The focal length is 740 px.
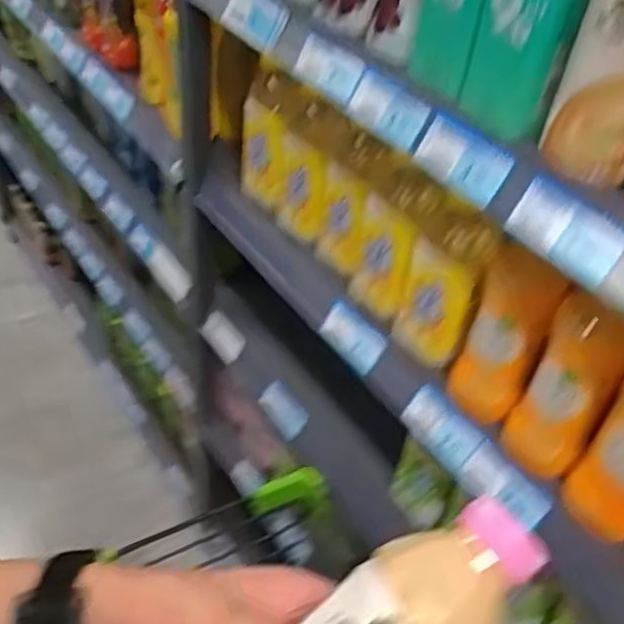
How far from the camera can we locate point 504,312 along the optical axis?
2.115 feet

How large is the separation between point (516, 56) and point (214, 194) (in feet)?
1.699

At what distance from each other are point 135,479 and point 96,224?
0.598 m

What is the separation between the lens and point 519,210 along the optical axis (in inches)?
20.61

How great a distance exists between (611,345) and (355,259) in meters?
0.285

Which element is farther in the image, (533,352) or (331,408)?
(331,408)

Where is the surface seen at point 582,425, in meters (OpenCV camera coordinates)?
(0.216, 0.089, 0.622)

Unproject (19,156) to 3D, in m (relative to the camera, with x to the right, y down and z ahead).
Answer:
(-0.817, -0.433, 1.988)

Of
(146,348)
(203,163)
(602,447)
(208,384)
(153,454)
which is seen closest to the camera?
(602,447)

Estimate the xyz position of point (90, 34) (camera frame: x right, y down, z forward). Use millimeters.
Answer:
(-353, -441, 1119)

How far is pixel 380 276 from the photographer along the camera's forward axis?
0.745m

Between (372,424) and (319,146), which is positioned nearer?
(319,146)

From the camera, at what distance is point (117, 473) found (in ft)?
5.788

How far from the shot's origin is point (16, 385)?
79.57 inches

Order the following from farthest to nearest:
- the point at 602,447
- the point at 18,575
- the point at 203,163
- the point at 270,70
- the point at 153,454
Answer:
the point at 153,454 > the point at 203,163 > the point at 270,70 > the point at 602,447 > the point at 18,575

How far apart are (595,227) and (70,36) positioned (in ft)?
3.270

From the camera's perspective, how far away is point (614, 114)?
47.4 cm

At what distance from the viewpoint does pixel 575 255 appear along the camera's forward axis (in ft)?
1.647

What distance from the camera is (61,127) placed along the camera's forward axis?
4.786 feet

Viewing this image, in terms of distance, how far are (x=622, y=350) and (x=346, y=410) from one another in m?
0.633

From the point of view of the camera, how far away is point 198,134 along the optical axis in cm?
99.9

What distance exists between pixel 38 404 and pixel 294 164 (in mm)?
1374

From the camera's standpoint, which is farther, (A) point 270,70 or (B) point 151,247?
(B) point 151,247
